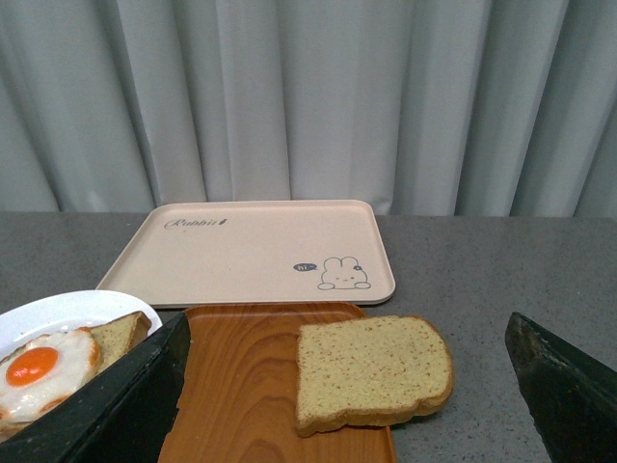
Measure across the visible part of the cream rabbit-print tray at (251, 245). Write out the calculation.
Physical size ≈ 37.6 cm
Edge pixels: (119, 256), (385, 251)
Size in the image = √((385 − 119)² + (256 − 251)²) = 266 px
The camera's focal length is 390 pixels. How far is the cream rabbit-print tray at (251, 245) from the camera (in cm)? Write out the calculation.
Depth = focal length × physical size ÷ size in the image = 390 × 37.6 ÷ 266 = 55.1 cm
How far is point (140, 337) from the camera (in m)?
0.38
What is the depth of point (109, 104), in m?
0.58
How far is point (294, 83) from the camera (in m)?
0.57
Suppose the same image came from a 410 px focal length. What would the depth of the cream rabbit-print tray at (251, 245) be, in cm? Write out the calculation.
Depth = focal length × physical size ÷ size in the image = 410 × 37.6 ÷ 266 = 58.0 cm
